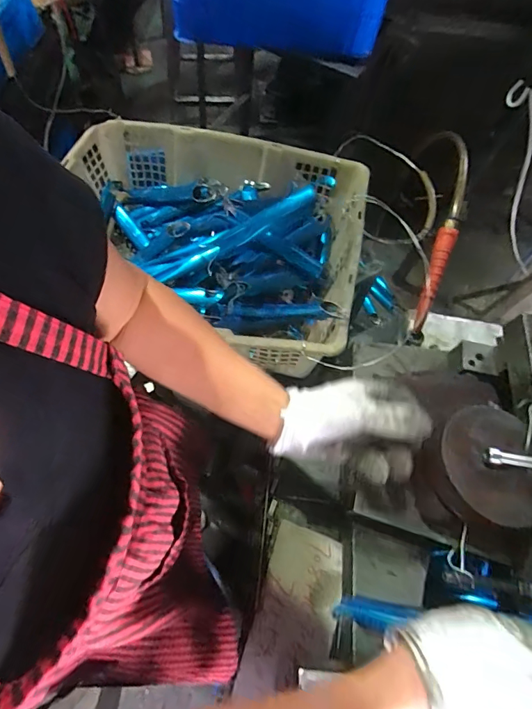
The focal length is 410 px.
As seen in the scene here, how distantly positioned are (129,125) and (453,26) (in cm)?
103.0

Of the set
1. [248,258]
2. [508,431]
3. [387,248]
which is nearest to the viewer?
[508,431]

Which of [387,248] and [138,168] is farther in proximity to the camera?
[387,248]

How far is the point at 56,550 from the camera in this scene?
233mm

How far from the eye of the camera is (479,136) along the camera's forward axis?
33.50 inches

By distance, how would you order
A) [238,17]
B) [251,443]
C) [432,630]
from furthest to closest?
[251,443], [238,17], [432,630]

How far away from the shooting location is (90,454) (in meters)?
0.250

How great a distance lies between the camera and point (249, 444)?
121.0 cm

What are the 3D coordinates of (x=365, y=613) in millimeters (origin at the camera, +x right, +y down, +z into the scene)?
(95, 252, 443)

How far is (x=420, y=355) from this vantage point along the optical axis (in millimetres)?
576

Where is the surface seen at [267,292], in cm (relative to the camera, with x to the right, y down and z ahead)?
(0.0, -10.1, 65.8)

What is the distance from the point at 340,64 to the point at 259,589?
1.108 meters

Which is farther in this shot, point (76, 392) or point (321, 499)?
point (321, 499)

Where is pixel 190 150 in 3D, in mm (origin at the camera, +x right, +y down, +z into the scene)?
(-135, -362, 688)

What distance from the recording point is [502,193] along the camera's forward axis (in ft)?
4.988

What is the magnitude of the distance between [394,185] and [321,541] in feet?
1.957

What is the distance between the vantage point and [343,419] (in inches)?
13.74

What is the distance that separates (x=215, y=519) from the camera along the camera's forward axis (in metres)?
1.148

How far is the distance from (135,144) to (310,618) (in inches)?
30.13

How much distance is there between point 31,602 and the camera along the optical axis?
214mm

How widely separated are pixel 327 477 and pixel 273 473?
2.94 inches

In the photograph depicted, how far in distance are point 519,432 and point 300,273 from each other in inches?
13.63

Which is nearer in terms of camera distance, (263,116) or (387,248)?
(387,248)
